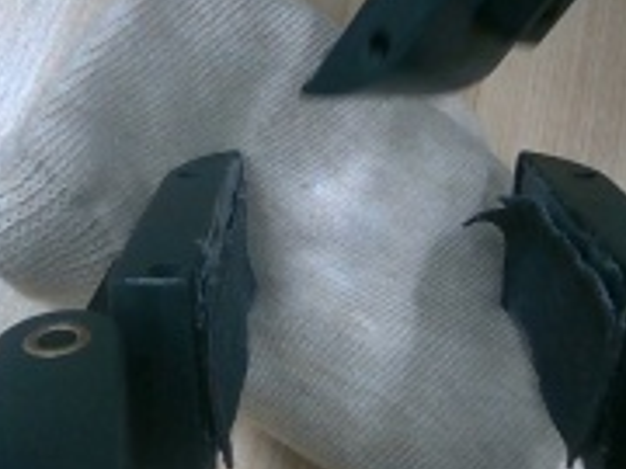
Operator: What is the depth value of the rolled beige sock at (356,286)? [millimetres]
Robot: About 98 millimetres.
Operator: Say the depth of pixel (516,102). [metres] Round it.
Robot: Roughly 0.14 metres from the viewpoint.
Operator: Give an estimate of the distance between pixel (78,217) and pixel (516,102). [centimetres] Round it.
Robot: I get 8 centimetres.
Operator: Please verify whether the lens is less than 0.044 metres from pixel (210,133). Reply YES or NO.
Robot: NO
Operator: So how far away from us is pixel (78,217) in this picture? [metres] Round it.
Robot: I'd estimate 0.10 metres.
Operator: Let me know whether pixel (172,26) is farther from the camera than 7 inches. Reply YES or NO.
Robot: NO
